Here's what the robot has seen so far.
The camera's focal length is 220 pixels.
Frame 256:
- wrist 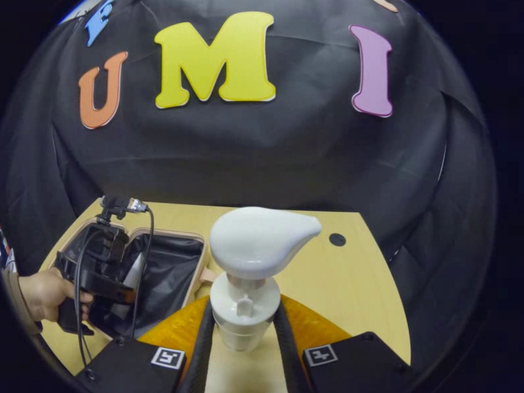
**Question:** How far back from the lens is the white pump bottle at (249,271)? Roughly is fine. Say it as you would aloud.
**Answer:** Eighty millimetres

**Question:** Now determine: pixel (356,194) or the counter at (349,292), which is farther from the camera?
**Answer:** Pixel (356,194)

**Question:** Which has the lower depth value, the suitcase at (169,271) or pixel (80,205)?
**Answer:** The suitcase at (169,271)

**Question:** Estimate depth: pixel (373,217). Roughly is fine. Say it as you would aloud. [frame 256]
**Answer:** Seven hundred six millimetres

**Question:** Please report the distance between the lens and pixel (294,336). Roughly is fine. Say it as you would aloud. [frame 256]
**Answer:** Eighty-two millimetres

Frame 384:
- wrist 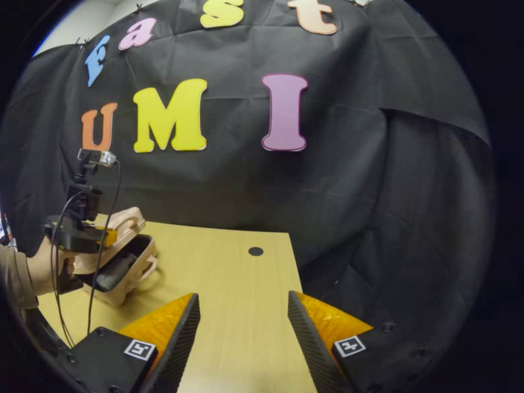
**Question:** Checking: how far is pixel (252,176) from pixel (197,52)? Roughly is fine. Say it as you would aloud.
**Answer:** Six hundred twenty-three millimetres

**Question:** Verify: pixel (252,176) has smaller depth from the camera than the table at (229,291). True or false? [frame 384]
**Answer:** False

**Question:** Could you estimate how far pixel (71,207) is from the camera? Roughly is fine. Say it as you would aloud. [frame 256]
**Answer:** Seven hundred five millimetres

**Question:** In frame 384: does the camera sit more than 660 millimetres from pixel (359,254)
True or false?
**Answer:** True

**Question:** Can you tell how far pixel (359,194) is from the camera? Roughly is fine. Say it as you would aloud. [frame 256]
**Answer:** Six hundred fifty-four millimetres

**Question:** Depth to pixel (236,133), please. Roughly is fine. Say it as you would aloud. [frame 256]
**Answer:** Five hundred fifty-one millimetres

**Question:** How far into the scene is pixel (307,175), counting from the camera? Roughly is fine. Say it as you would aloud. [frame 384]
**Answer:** Seven hundred eighty-eight millimetres

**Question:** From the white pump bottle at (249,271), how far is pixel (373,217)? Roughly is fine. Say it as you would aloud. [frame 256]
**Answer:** Seven hundred fifty-nine millimetres

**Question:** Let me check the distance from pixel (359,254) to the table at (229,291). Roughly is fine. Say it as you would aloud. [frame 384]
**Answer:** Six hundred ninety-one millimetres

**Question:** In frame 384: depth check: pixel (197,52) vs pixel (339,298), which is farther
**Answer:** Pixel (339,298)

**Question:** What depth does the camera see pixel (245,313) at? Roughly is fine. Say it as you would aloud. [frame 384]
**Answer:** Four hundred sixty millimetres

